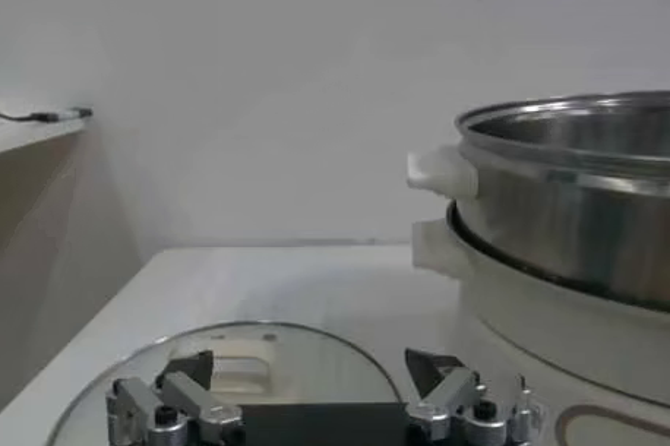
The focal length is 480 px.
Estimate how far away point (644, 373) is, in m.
0.244
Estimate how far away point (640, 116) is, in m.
0.414
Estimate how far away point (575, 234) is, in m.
0.245
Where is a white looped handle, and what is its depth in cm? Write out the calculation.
Pixel: (442, 173)
Endpoints: (408, 172), (476, 172)
Size in the image = 476 − 408 = 68 px
Actual size ≈ 4.3 cm
Depth = focal length × actual size ÷ size in the image = 480 × 4.3 ÷ 68 = 30.4 cm
